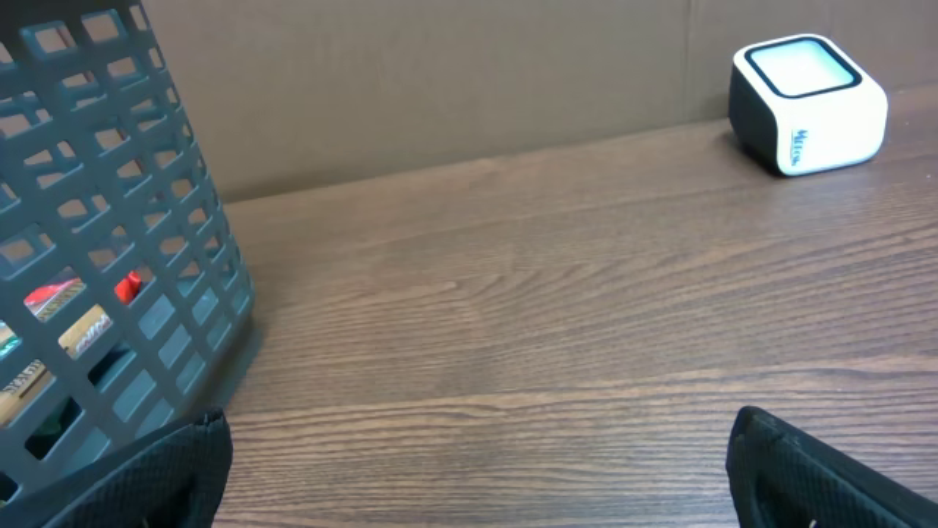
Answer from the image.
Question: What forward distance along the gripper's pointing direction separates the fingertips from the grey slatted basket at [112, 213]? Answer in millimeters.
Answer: 157 mm.

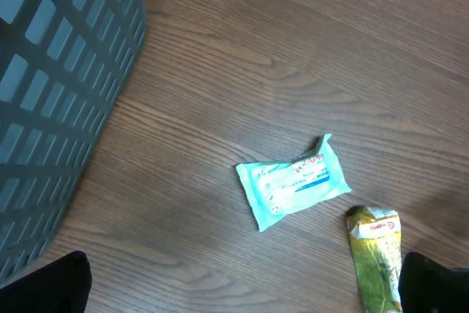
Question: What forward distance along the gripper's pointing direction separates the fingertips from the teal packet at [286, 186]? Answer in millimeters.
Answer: 233 mm.

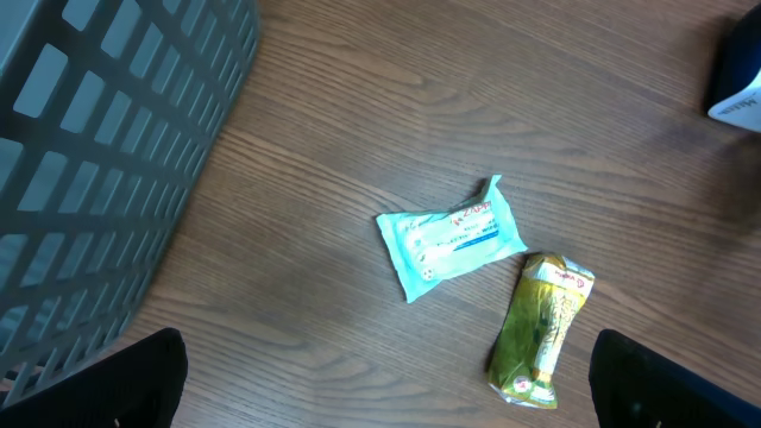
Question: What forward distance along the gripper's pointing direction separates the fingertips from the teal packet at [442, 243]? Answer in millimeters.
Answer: 233 mm.

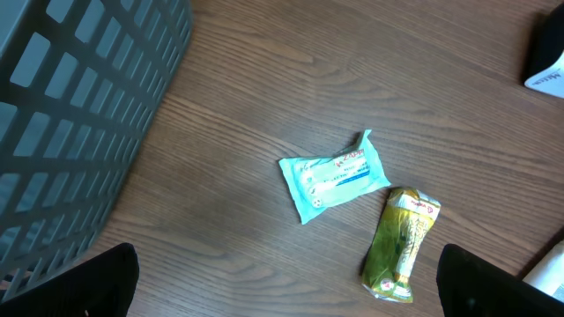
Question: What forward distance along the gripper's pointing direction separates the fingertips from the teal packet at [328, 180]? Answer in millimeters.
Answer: 232 mm.

